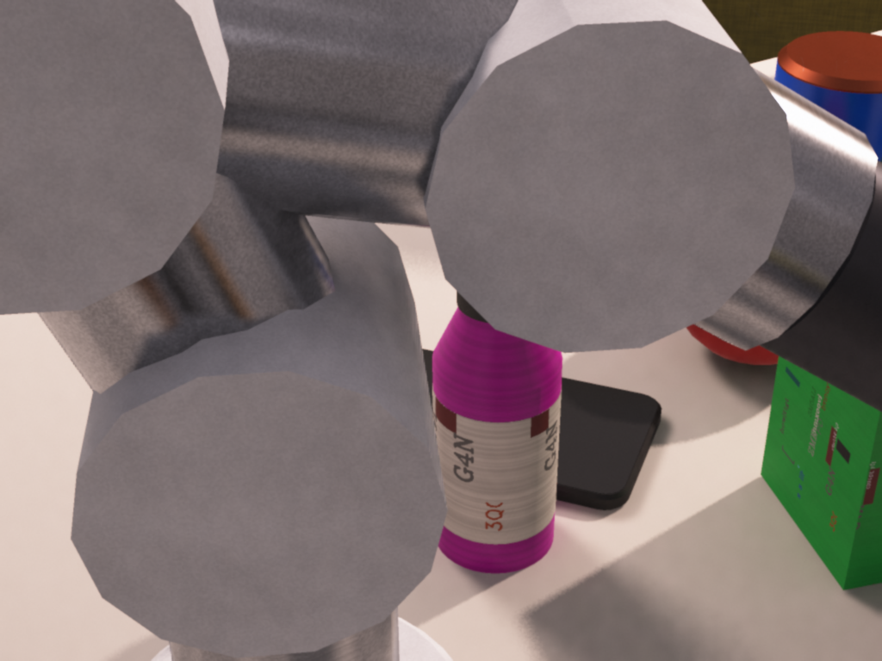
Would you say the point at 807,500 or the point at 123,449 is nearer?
the point at 123,449

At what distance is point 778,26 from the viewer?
2.793 metres

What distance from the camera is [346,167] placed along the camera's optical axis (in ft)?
1.000

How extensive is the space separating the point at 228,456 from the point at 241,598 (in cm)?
4.3

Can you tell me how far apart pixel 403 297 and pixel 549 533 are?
19.6 centimetres

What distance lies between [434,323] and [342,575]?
354 millimetres

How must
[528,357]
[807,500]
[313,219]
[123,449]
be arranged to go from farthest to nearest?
[807,500]
[528,357]
[313,219]
[123,449]

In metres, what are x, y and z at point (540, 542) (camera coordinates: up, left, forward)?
(-0.082, -0.038, 0.526)

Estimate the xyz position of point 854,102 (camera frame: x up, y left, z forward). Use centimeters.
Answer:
(10.8, -19.7, 65.1)

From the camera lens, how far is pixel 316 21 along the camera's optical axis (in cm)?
29.1

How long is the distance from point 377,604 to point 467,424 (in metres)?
0.161

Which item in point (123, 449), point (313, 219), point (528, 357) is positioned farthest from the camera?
point (528, 357)

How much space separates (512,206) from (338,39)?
56 millimetres

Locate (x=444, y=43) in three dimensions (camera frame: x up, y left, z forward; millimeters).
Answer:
(64, -1, 304)

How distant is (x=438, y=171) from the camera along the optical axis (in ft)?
1.014

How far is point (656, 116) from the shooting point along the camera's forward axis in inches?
12.08

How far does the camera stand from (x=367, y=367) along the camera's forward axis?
31.0 centimetres

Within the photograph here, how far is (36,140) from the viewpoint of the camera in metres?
0.261

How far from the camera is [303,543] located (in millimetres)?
321

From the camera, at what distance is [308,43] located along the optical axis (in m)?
0.290

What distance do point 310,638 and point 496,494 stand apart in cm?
17.4

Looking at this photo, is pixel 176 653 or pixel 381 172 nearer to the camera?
pixel 381 172
